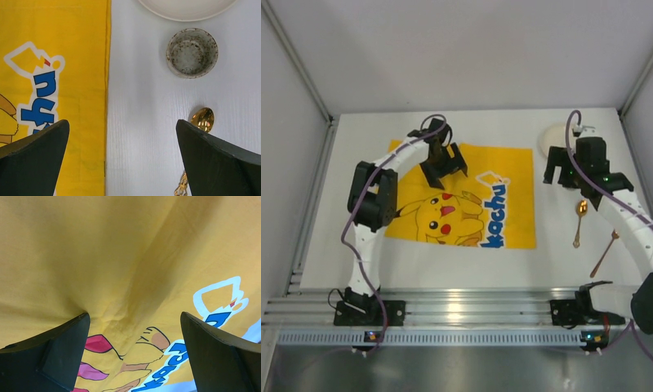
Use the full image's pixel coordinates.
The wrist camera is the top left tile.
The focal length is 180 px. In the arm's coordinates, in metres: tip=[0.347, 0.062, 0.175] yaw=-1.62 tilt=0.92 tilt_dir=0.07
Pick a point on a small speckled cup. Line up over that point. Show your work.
Small speckled cup: pixel (191, 53)
Going straight down, the gripper lands at: (136, 113)
Offset right in the image ≈ 0.087 m
Offset up in the image ≈ 0.096 m
Image right, in the arm's axes = (cos(yaw), sin(yaw)) = (cos(-1.62), sin(-1.62)) = (-0.049, -0.999)
Image up, in the arm's axes = (-sin(yaw), cos(yaw)) = (0.999, -0.049)
Move = offset right × image right + offset up × image up = 0.087 × (-0.049, -0.999) + 0.096 × (0.999, -0.049) = (0.092, -0.092) m
Goal = tip + move = (0.347, 0.062) + (0.092, -0.092) = (0.439, -0.030) m
Distance to move = √(0.092² + (-0.092)²) = 0.130 m
Lined up to begin with (within 0.02 m)? 0.130 ≥ 0.02, so no
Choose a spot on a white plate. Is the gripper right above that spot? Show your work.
White plate: pixel (186, 2)
Going straight down, the gripper lands at: (136, 113)
Offset right in the image ≈ 0.081 m
Offset up in the image ≈ 0.180 m
Image right, in the arm's axes = (cos(yaw), sin(yaw)) = (cos(-1.62), sin(-1.62)) = (-0.049, -0.999)
Image up, in the arm's axes = (-sin(yaw), cos(yaw)) = (0.999, -0.049)
Move = offset right × image right + offset up × image up = 0.081 × (-0.049, -0.999) + 0.180 × (0.999, -0.049) = (0.176, -0.090) m
Goal = tip + move = (0.347, 0.062) + (0.176, -0.090) = (0.523, -0.028) m
Distance to move = √(0.176² + (-0.090)²) = 0.198 m
Lined up (within 0.02 m)? 0.198 ≥ 0.02, so no
